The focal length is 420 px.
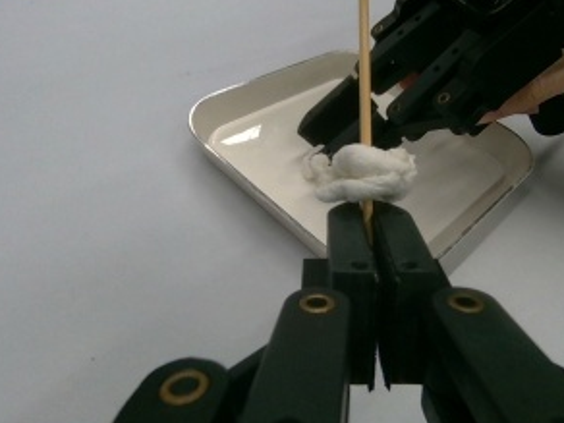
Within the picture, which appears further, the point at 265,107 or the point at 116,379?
the point at 265,107

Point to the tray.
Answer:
(228, 163)

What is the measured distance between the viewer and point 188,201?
0.207m

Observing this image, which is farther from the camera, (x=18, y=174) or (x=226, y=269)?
(x=18, y=174)

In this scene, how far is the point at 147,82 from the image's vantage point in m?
0.276

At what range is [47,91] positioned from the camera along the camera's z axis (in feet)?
0.855

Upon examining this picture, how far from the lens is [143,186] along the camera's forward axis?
212 mm

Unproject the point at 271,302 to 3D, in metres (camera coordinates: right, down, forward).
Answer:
(-0.004, 0.037, 0.171)

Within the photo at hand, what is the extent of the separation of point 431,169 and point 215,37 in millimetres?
197

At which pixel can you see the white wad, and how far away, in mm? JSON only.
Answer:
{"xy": [364, 172], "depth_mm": 92}

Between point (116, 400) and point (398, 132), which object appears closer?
point (116, 400)

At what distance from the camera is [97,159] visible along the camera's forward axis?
8.78 inches

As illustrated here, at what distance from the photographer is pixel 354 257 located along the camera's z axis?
0.263ft

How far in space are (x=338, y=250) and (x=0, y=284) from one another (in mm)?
149

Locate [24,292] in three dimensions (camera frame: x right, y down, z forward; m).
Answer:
(-0.098, 0.031, 0.169)

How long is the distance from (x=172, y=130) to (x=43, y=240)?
0.091 meters

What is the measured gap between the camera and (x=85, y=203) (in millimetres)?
202

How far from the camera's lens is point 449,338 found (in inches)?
2.33

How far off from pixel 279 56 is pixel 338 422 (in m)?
0.301
